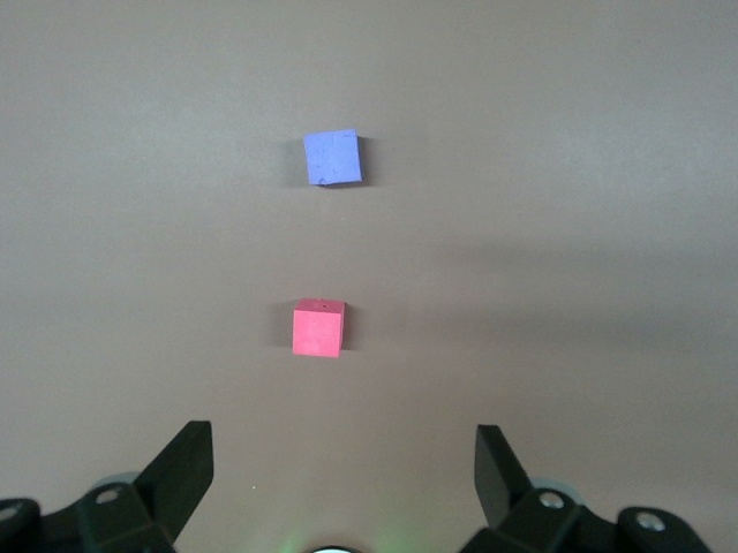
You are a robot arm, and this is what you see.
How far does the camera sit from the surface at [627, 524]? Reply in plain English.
The surface at [627, 524] has a depth from the camera of 96 mm.
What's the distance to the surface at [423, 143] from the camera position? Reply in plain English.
The camera is separated from the surface at [423, 143] by 577 mm.
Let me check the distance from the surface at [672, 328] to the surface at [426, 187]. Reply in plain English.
The distance of the surface at [672, 328] from the surface at [426, 187] is about 403 mm.
